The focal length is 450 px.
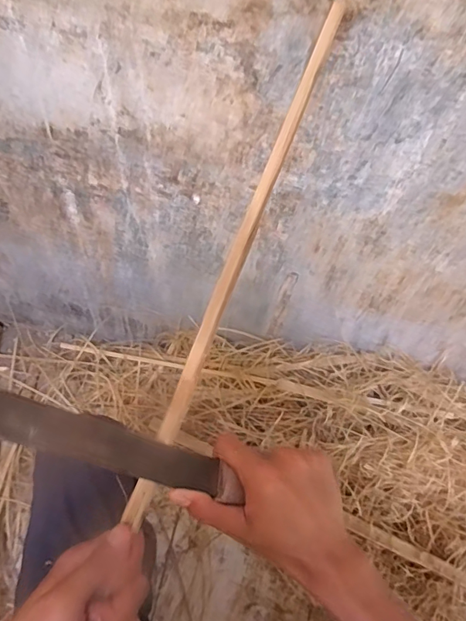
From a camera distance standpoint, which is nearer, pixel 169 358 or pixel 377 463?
pixel 377 463

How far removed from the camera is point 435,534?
2.859ft

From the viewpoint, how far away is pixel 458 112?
58.9 centimetres

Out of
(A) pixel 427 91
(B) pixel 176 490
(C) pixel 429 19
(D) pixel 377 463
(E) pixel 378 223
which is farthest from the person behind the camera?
(D) pixel 377 463

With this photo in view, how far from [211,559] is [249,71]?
86.2cm

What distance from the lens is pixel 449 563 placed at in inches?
33.98

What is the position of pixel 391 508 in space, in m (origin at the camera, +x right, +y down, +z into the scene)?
(0.303, 0.385, 0.869)

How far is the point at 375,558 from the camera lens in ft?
2.89

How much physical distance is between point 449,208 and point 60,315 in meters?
0.88

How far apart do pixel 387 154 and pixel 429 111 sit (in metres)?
0.07

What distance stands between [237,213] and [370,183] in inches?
8.32

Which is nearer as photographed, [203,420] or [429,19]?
[429,19]

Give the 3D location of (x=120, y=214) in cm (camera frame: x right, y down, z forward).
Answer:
(-20.5, -17.0, 82.4)

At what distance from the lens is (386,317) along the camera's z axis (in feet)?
2.94

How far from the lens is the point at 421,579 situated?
863 mm

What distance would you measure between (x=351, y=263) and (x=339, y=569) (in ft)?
1.82

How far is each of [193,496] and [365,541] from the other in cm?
70.6

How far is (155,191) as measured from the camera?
76.8 cm

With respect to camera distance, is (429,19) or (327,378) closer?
(429,19)

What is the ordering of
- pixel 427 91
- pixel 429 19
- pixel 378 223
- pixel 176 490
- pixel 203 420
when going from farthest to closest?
pixel 203 420 > pixel 378 223 > pixel 427 91 > pixel 429 19 > pixel 176 490

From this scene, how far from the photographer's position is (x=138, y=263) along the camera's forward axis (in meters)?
0.92

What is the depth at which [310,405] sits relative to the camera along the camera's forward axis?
0.97m

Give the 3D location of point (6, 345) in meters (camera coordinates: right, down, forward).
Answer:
(-0.588, 0.093, 1.136)
